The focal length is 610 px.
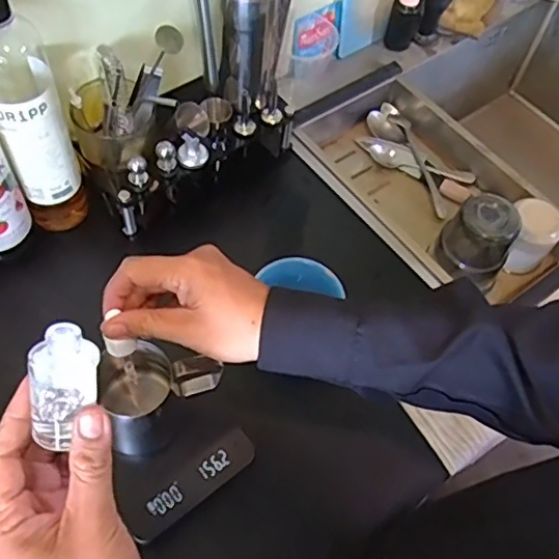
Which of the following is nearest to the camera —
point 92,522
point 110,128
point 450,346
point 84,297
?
point 92,522

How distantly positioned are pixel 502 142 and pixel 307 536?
87.8cm

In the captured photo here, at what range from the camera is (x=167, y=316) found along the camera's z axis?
437mm

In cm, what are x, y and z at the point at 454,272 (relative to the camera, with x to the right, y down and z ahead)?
(20.4, -0.9, 71.5)

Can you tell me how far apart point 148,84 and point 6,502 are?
1.383 feet

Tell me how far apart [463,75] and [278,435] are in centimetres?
77.2

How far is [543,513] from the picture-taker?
323 mm

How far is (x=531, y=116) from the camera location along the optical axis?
1147 millimetres

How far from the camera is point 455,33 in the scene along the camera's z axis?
3.006 ft

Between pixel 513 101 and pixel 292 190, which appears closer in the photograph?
pixel 292 190

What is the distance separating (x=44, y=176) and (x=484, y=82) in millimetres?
816

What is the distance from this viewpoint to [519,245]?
2.419 feet

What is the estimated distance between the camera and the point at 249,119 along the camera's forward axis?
2.329 feet

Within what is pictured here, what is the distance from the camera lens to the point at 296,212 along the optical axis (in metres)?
0.762

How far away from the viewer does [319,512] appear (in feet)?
1.835

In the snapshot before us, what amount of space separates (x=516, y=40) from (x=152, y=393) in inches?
33.14

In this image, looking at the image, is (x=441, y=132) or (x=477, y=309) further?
(x=441, y=132)

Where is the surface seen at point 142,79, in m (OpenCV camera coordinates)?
(-0.137, -0.201, 0.607)

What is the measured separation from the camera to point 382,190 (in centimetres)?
83.1

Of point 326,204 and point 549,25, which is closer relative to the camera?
point 326,204

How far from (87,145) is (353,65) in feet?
1.411

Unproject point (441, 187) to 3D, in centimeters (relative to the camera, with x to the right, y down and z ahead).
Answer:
(22.0, -12.5, 83.3)

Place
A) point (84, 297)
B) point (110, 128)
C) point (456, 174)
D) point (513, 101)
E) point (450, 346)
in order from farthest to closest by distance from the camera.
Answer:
point (513, 101) > point (456, 174) > point (84, 297) > point (110, 128) > point (450, 346)
